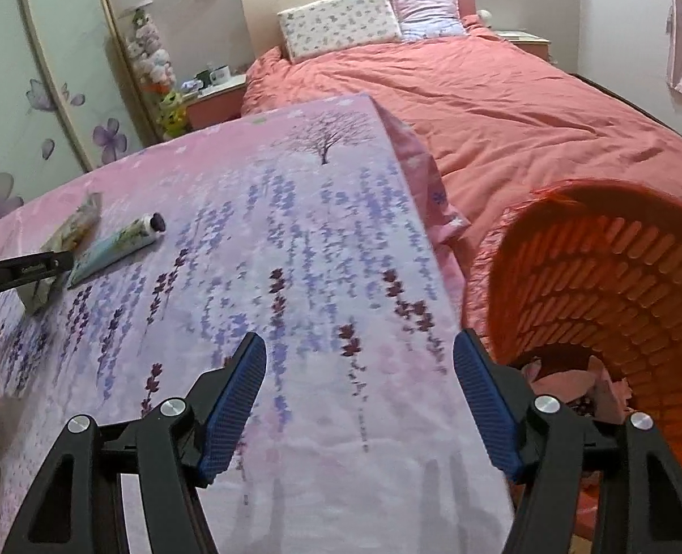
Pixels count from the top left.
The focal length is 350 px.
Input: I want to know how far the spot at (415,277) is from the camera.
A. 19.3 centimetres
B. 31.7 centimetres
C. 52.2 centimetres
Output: A. 19.3 centimetres
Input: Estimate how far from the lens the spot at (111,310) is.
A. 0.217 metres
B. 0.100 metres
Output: A. 0.217 metres
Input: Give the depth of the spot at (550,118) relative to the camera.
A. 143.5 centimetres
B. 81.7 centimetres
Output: B. 81.7 centimetres
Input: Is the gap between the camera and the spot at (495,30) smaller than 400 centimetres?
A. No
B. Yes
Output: B. Yes
